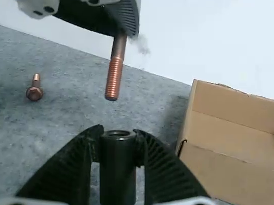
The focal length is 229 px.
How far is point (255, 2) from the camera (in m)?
0.351
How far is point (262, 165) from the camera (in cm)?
25.8
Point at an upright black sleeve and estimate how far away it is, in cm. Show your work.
Position in the image: (116, 167)
Edges: (99, 170), (135, 170)
Size in pixels = 135 − 99 = 36 px
Physical size ≈ 1.8 cm
Distance = focal length × physical size ÷ size in pixels = 229 × 1.8 ÷ 36 = 11.4 cm
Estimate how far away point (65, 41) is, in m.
0.529
